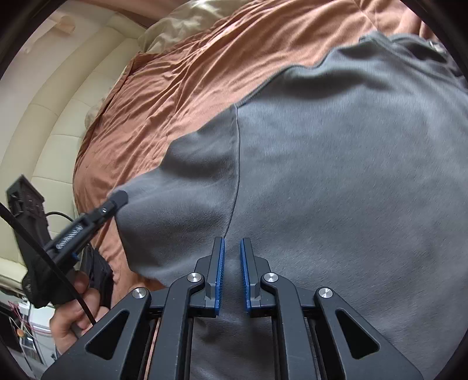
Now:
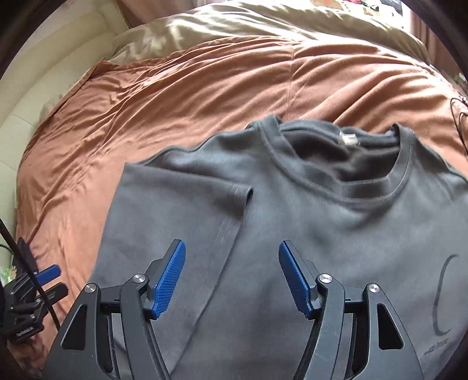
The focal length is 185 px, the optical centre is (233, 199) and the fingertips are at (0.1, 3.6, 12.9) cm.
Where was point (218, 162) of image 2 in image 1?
[355, 68]
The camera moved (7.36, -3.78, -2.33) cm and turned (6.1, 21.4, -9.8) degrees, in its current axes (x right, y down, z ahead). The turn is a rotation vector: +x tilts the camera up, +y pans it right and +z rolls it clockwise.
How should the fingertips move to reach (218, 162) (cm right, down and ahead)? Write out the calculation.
Same point in image 1: (355, 68)
Lens distortion: too large to triangulate
Estimated depth ~ 16.2 cm
Right of the camera = (x - centre x) * depth / focal length = (218 - 233) * 16.2 / 185 = -1.3 cm
Down from the camera = (y - centre y) * depth / focal length = (162 - 199) * 16.2 / 185 = -3.2 cm
Offset = (right, down, depth) - fingertips = (-1.3, -3.2, 16.2) - (0.1, 3.6, 12.9) = (-1.4, -6.8, 3.3) cm
Between the fingers? no
